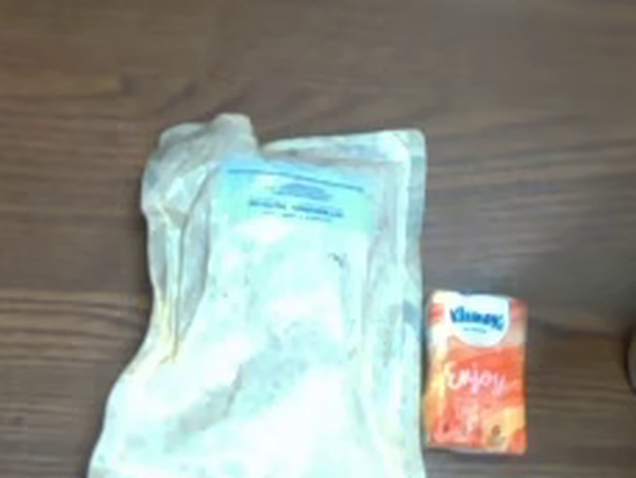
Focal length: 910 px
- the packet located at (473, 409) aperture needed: 0.047 m.
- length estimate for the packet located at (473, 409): 0.074 m.
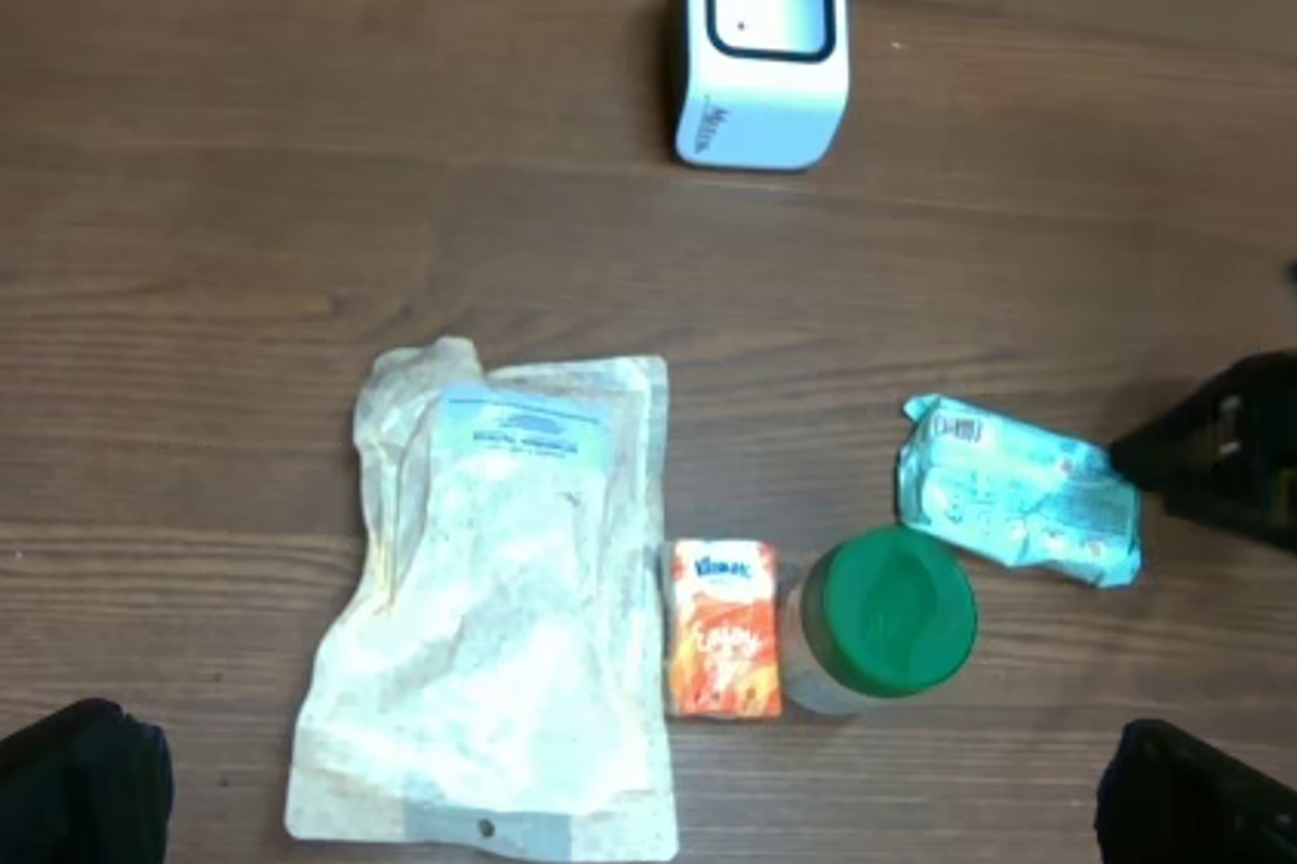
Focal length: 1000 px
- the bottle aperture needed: 0.080 m.
